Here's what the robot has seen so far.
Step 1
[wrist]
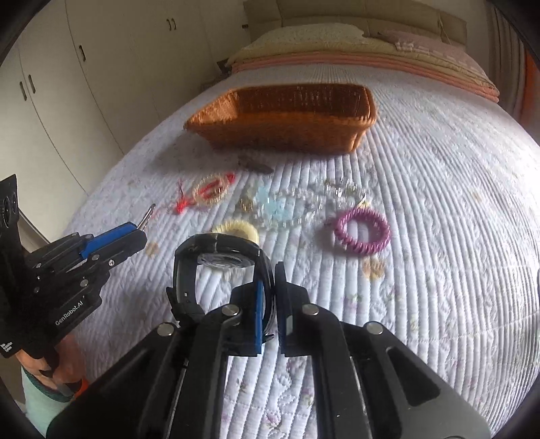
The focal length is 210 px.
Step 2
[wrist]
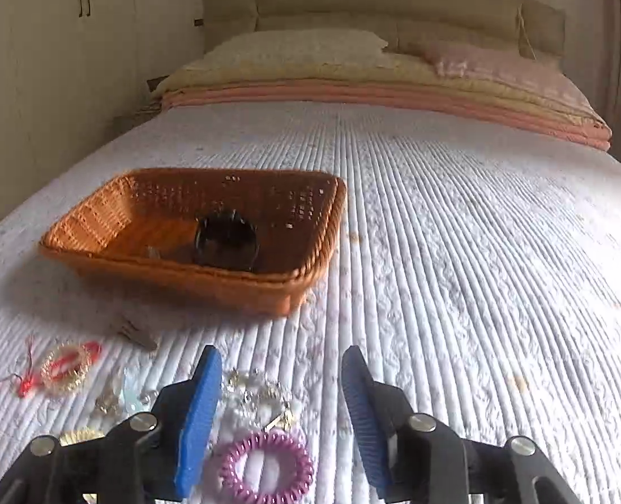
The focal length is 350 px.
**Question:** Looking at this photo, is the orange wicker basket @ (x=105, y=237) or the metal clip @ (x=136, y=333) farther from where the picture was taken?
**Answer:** From the camera's viewpoint, the farther of the orange wicker basket @ (x=105, y=237) and the metal clip @ (x=136, y=333) is the orange wicker basket.

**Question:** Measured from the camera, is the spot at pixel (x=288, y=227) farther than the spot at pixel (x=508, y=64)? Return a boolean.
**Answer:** False

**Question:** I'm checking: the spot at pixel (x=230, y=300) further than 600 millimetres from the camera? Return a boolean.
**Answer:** False

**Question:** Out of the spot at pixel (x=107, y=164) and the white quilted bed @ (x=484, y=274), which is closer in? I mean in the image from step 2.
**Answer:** Comparing the spot at pixel (x=107, y=164) with the white quilted bed @ (x=484, y=274), the nearer to the camera is the white quilted bed @ (x=484, y=274).

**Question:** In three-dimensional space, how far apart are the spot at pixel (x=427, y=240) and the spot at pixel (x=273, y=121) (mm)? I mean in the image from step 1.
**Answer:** A straight line from the spot at pixel (x=427, y=240) to the spot at pixel (x=273, y=121) would be 216 millimetres long.

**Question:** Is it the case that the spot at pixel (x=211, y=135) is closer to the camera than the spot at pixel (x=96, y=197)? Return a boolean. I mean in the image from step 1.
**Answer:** True

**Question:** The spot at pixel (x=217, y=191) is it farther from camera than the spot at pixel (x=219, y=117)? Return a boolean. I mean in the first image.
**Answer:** False

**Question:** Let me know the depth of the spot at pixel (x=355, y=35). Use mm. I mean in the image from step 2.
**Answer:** In camera coordinates, the spot at pixel (x=355, y=35) has a depth of 1139 millimetres.

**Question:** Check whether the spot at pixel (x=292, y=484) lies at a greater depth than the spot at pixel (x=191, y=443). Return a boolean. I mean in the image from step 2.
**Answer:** True

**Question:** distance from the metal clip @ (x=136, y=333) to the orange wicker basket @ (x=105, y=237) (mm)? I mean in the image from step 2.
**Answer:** A string stretched from the metal clip @ (x=136, y=333) to the orange wicker basket @ (x=105, y=237) would measure 163 millimetres.

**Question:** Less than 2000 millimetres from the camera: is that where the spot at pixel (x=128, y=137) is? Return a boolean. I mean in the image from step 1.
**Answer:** True

